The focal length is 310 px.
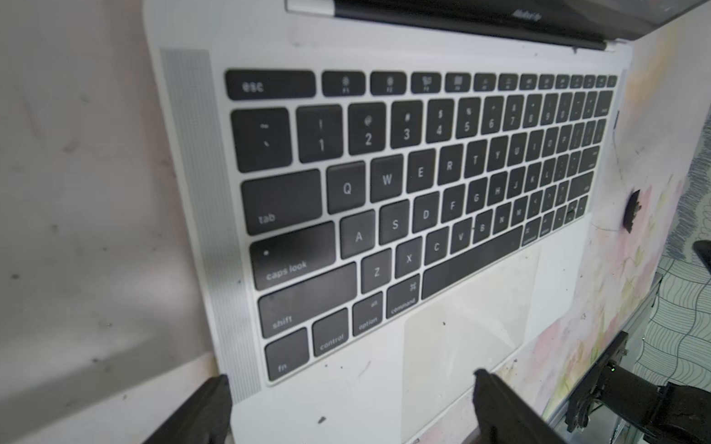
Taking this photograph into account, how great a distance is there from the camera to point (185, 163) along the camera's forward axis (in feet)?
0.25

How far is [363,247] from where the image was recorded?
0.386 feet

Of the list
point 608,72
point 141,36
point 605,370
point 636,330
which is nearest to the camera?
point 141,36

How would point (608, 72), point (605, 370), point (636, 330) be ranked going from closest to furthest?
point (608, 72), point (605, 370), point (636, 330)

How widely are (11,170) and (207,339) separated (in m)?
0.06

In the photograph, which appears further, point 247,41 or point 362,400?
point 362,400

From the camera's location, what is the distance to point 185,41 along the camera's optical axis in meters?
0.07

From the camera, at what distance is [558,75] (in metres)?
0.17

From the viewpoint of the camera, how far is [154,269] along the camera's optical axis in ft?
0.27

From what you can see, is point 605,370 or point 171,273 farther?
point 605,370

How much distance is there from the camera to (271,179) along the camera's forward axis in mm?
89

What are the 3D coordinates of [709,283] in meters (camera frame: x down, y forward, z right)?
(0.112, 0.601, 0.684)

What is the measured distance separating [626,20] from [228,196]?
0.753 feet

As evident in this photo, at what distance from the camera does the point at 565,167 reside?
8.15 inches

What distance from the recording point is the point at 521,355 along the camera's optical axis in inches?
11.28

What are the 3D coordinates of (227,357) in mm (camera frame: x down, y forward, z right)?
(40, 97, -41)

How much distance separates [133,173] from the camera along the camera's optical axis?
74mm

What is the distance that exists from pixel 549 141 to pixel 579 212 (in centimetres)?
9.6

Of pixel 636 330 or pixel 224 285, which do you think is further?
pixel 636 330

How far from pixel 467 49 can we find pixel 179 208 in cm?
11.6

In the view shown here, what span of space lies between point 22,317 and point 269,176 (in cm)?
6.4

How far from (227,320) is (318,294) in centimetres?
3.2

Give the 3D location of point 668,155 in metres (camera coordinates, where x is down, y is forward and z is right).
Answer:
(-0.083, 0.412, 0.417)
